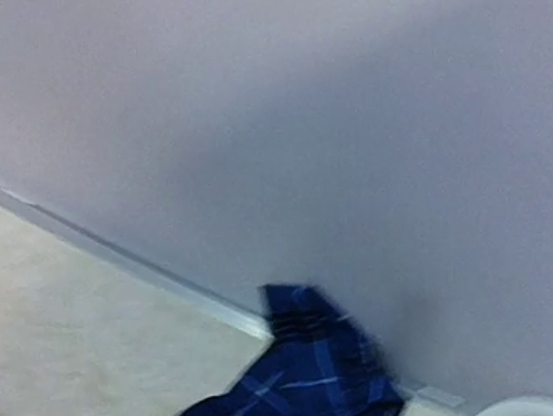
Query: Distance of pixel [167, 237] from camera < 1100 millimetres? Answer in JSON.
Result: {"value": true}
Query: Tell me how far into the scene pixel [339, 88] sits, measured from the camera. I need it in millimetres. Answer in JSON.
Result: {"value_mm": 347}
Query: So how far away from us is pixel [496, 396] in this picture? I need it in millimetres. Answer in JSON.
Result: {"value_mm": 465}
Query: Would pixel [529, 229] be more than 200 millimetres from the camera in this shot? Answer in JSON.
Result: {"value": true}
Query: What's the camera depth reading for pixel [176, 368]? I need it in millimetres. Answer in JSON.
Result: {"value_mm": 459}
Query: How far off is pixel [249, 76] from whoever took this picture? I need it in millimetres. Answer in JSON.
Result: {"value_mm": 370}
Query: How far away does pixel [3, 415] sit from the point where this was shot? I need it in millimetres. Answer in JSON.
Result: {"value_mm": 393}
